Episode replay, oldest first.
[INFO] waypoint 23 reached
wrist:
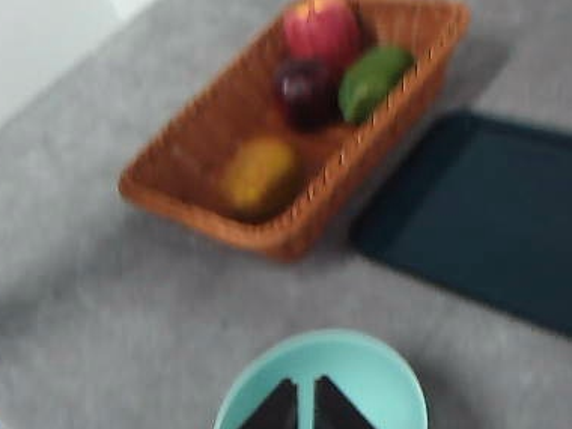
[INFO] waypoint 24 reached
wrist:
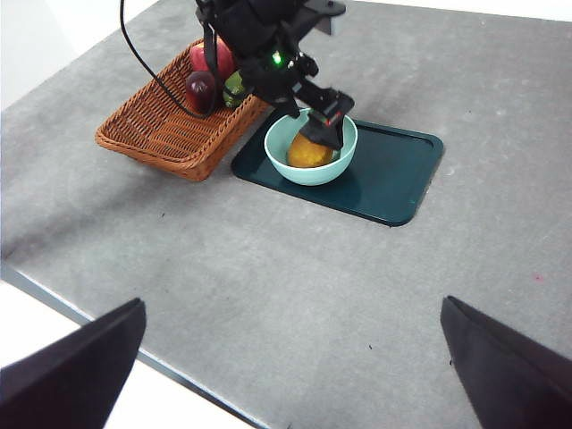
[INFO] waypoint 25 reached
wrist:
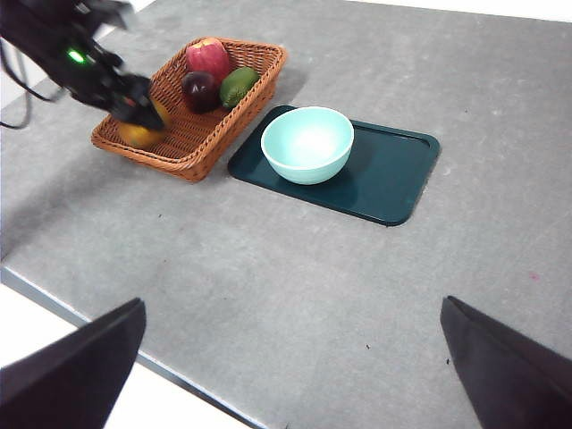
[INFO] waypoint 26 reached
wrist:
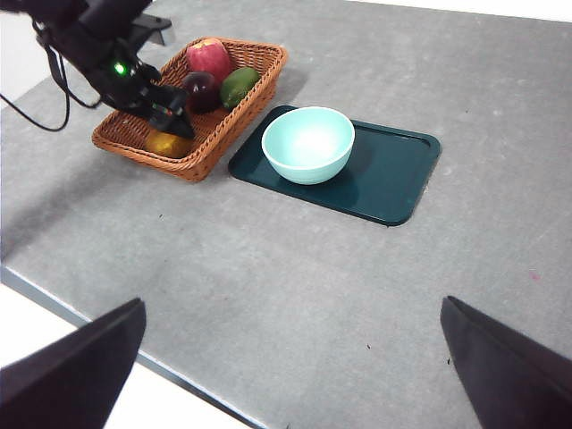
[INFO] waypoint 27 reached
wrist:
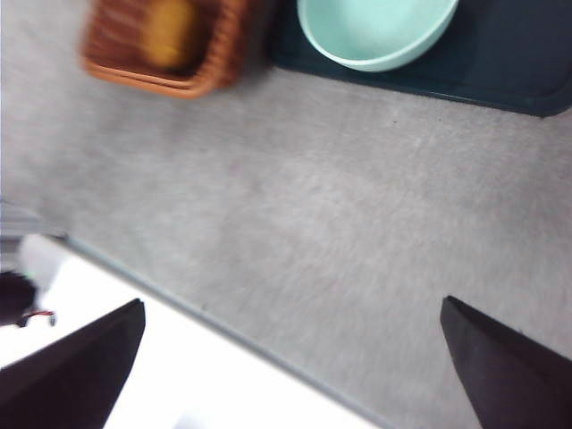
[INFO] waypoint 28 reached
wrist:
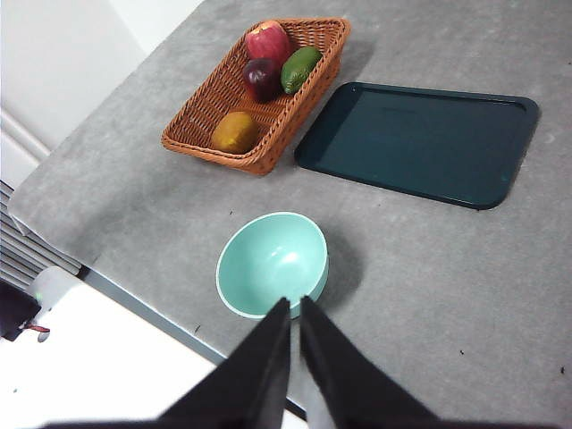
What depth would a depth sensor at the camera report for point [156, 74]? Approx. 0.839m.
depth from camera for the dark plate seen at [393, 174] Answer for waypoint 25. Approx. 0.533m.
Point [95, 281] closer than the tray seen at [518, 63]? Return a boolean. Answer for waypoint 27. False
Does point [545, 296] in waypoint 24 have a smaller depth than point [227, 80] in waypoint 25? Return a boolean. True
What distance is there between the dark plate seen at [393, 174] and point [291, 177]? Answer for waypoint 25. Approx. 0.138m.
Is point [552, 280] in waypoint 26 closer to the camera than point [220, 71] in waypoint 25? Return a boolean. True
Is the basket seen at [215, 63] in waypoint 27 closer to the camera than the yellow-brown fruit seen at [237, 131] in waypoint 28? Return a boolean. True
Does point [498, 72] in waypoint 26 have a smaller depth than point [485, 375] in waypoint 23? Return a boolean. False
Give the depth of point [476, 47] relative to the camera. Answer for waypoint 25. Approx. 0.687m.
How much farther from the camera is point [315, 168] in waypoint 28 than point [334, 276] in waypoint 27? 0.188m.
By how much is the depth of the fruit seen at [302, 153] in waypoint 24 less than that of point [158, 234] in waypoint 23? 0.084m.
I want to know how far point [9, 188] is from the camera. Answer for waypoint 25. Approx. 0.629m.
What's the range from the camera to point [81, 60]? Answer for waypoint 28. Approx. 1.396m.
